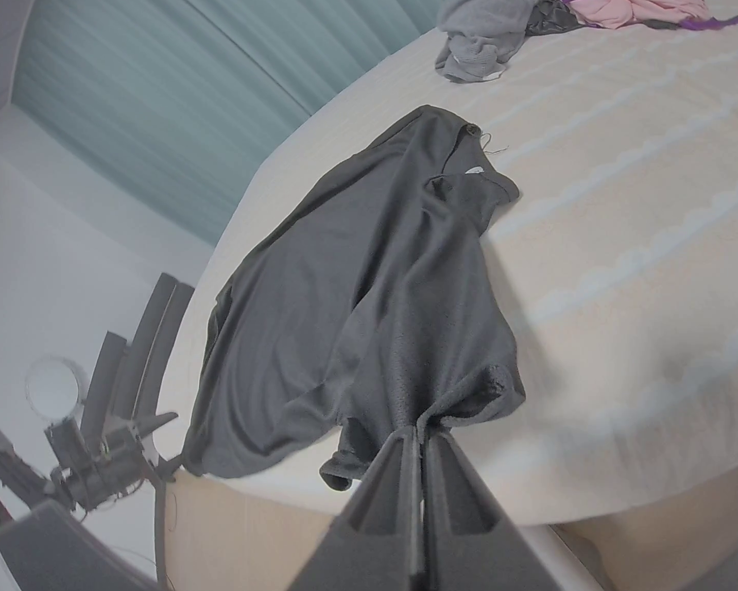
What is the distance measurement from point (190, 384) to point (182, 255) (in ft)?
7.12

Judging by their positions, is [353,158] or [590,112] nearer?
[590,112]

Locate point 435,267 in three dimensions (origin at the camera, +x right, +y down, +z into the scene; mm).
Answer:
(45, -19, 179)

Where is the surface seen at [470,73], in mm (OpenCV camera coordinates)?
(140, -334, 308)

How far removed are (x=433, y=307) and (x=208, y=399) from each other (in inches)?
16.91

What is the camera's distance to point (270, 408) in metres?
0.28

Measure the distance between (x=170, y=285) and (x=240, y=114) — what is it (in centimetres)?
148.5

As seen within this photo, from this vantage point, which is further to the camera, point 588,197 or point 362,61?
point 362,61

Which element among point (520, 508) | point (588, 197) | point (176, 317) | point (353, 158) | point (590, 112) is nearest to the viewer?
point (520, 508)

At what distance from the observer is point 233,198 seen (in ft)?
6.55

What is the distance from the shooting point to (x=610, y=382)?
99 mm

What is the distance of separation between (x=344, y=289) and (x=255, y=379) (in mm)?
173

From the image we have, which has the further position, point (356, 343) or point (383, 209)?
point (383, 209)

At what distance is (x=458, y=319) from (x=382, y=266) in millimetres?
110

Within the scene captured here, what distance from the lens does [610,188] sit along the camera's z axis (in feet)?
0.44

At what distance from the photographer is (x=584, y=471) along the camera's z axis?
92 millimetres

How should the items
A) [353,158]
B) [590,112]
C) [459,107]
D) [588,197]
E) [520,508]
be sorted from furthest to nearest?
[353,158], [459,107], [590,112], [588,197], [520,508]

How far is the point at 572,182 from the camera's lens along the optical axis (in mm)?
158

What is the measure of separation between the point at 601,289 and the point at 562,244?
0.140ft

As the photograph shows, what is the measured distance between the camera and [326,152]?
1.947 ft

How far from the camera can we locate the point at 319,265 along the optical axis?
13.32 inches

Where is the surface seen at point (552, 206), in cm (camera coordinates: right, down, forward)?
(13.4, -6.7, 16.3)

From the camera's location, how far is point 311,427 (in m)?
0.23
